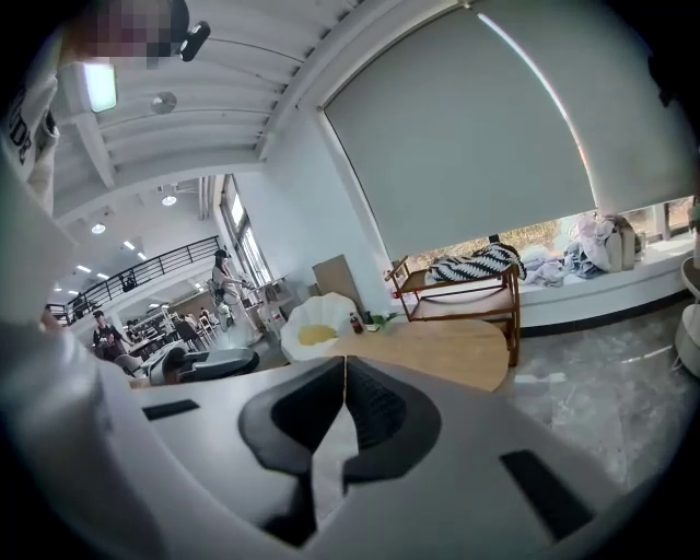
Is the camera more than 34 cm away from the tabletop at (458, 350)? yep
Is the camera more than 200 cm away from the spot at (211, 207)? yep
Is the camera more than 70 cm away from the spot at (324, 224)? yep
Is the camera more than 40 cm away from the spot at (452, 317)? yep
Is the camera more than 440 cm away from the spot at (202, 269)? yep
